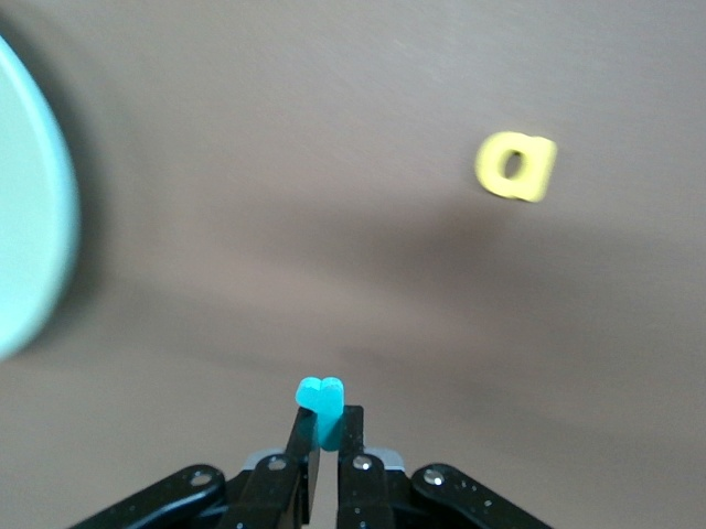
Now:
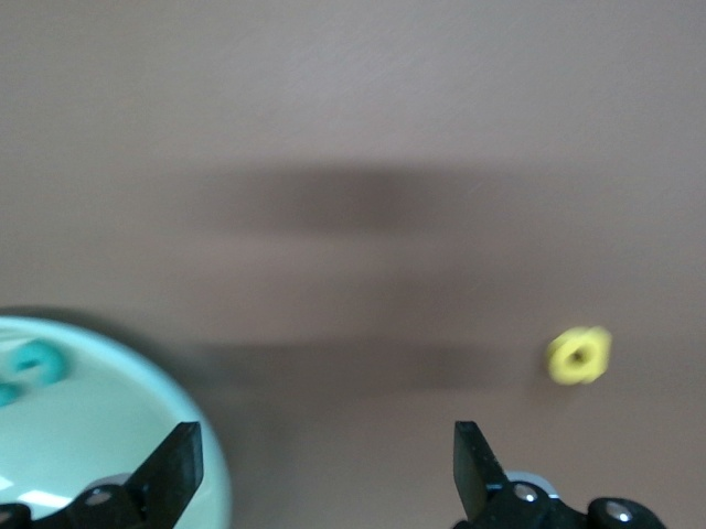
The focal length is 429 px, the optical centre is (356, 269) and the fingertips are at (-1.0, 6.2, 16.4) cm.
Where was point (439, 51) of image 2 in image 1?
out of view
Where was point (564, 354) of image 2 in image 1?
[497, 160]
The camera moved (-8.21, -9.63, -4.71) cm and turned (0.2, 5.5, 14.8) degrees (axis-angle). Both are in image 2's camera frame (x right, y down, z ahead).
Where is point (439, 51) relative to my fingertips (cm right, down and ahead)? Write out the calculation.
Same point in image 1: out of view, so can't triangulate
Depth ~ 17.7 cm
Right of the camera = (x - centre x) * depth / focal length = (439 - 356) * 17.7 / 429 = 3.4 cm
Down from the camera = (y - centre y) * depth / focal length = (51 - 269) * 17.7 / 429 = -9.0 cm
From the fingertips = (right, down, depth) - fingertips = (3.4, -9.0, 17.7) - (-1.0, 6.2, 16.4) = (4.4, -15.2, 1.3) cm
Between the fingers? no
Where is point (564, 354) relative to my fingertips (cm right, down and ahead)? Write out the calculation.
Same point in image 1: (497, 160)
Lens distortion: small
With the camera's turn undone = (497, 160) rotated by (-0.2, -5.5, -14.8) degrees = (422, 138)
Parallax in y = 138 - 354 = -216 px
Pixels from centre = 138 - 269 = -131 px
Depth = (focal length * move down - pixels from centre * move ahead) / parallax = (429 * (-9.63) - (-131) * (-4.71)) / (-216) = (-4131.27 - 617.01) / (-216) = -4748.28 / (-216) = 22.0 cm
Right of the camera = (x - centre x) * depth / focal length = (564 - 356) * 22.0 / 429 = 10.7 cm
Down from the camera = (y - centre y) * depth / focal length = (354 - 269) * 22.0 / 429 = 4.4 cm
From the fingertips = (right, down, depth) - fingertips = (10.7, 4.4, 22.0) - (-1.0, 6.2, 16.4) = (11.7, -1.8, 5.6) cm
Between the fingers? no
